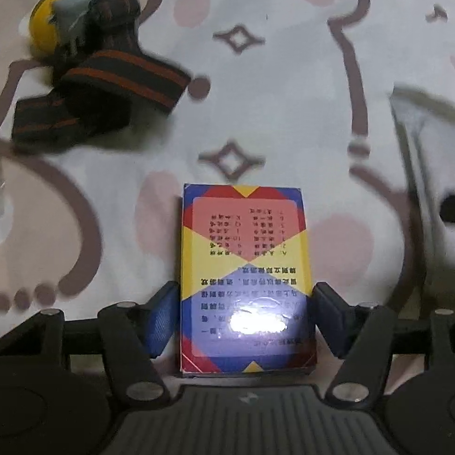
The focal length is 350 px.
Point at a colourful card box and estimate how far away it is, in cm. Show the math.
Pixel: (247, 284)
Endpoints: (181, 279), (311, 279)
Size in the image = 311 − 181 = 130 px
True size ≈ 5.4 cm
Depth = focal length × true size ÷ size in the image = 350 × 5.4 ÷ 130 = 14.5 cm
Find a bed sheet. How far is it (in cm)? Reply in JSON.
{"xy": [296, 33], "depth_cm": 24.2}
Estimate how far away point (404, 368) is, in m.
0.156
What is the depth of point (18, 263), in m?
0.154
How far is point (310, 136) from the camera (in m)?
0.212
